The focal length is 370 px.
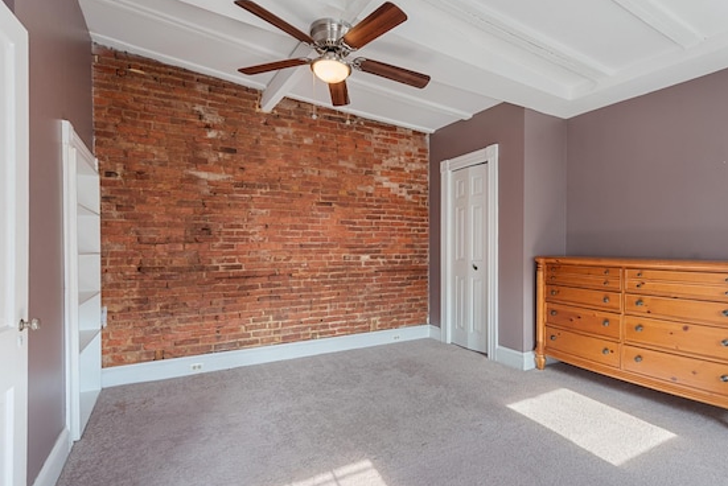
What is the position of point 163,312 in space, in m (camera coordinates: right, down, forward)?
(-1.91, 0.67, 3.61)

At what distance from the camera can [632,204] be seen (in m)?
3.37

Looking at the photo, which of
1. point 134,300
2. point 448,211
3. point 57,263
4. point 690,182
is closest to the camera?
point 57,263

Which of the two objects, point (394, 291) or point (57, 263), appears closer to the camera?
point (57, 263)

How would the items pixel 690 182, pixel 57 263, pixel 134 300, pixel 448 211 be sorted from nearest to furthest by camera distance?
pixel 57 263 < pixel 690 182 < pixel 134 300 < pixel 448 211

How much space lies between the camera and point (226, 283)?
3.86 metres

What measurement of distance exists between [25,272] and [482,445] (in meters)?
2.49

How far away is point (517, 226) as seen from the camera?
3.74 metres

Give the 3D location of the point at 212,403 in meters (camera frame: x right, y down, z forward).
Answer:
(-1.21, 1.29, 3.00)

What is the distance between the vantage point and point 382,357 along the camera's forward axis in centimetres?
414

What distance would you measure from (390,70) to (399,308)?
3073 mm

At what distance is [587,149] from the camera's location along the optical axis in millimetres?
3745

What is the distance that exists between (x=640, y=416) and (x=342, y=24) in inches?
134

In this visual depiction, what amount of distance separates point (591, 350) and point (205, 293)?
3.63 m

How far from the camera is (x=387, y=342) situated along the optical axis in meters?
4.71

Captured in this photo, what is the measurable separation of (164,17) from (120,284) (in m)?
2.28

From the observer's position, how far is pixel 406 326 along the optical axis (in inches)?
192

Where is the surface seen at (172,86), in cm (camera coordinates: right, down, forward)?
(-184, -151, 369)

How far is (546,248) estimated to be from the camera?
3.82m

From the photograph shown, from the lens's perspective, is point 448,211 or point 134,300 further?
point 448,211

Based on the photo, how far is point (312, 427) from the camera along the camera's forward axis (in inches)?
101

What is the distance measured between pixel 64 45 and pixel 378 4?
201 cm
